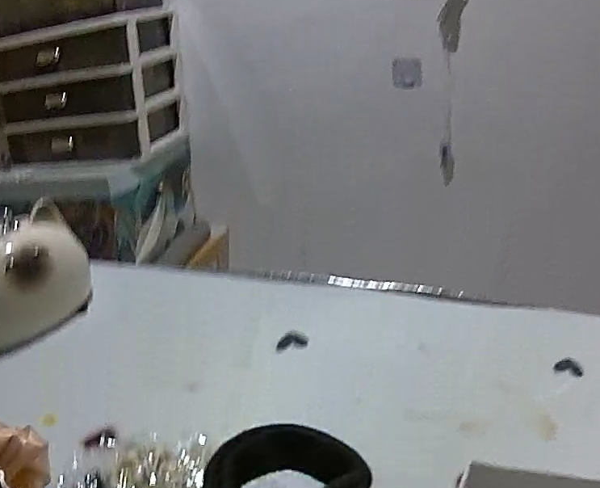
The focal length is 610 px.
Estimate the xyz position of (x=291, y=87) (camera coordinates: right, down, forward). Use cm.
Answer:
(-1.6, -32.1, 120.0)

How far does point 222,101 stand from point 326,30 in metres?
0.27

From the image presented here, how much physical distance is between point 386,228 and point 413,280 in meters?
0.13

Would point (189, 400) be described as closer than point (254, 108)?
Yes

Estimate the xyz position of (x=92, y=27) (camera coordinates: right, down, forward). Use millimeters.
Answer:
(-369, -412, 1013)

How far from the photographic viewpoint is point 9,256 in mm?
558

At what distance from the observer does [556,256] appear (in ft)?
3.81

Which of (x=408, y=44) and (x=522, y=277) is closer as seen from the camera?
(x=408, y=44)

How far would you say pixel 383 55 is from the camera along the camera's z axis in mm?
1118

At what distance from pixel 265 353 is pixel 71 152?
78.0 cm

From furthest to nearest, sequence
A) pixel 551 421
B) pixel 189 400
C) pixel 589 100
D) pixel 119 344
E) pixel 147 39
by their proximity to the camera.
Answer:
pixel 147 39 → pixel 589 100 → pixel 119 344 → pixel 189 400 → pixel 551 421

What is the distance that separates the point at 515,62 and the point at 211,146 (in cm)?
66.0

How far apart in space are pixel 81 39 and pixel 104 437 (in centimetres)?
83.7

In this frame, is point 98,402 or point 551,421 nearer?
point 551,421

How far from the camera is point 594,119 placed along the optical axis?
102.9cm

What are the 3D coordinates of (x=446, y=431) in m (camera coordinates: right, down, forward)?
(0.113, 0.140, 0.434)

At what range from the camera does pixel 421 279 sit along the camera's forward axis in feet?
4.18

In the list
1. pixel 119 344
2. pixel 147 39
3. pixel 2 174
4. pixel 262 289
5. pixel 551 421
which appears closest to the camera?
pixel 551 421

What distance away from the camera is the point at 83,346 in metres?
0.57

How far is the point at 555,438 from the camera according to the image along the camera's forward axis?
1.366ft

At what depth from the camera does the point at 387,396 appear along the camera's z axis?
1.560ft

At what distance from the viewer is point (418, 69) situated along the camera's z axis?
110.9cm

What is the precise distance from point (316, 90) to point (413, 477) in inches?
36.48
